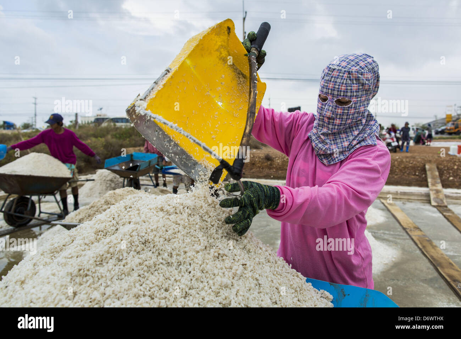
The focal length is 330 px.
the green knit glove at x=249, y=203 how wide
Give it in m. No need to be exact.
approximately 0.10 m
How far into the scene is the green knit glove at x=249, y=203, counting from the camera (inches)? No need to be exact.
approximately 33 in
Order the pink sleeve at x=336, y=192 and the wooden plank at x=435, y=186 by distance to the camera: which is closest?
the pink sleeve
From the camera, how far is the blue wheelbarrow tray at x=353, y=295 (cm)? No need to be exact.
approximately 96 cm
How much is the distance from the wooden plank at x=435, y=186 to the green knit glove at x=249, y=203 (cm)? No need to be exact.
approximately 424 cm
